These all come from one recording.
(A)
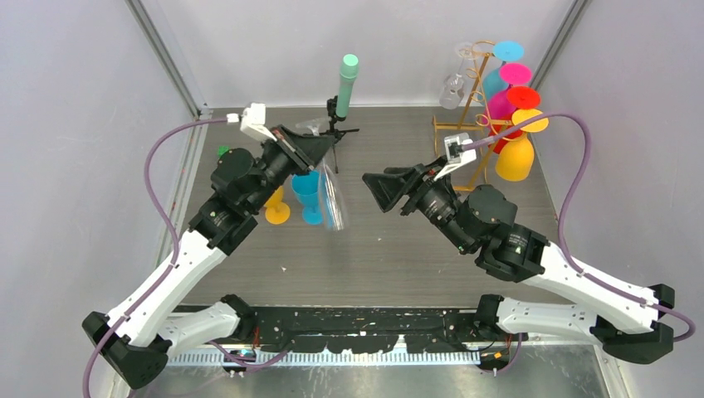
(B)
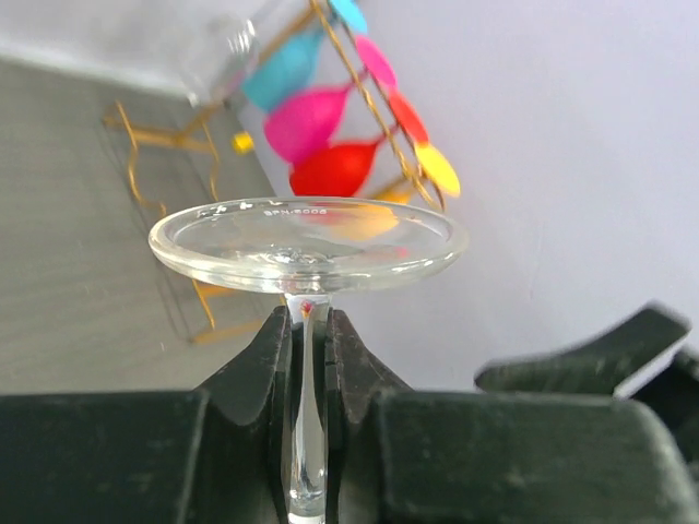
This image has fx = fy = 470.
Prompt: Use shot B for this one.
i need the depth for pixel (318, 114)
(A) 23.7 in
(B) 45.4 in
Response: (A)

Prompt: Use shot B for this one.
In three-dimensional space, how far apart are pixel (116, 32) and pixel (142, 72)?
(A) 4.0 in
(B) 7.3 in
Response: (A)

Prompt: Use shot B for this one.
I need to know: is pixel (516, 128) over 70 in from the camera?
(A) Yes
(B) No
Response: (B)

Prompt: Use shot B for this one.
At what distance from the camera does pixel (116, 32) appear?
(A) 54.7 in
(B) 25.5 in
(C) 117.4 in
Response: (B)

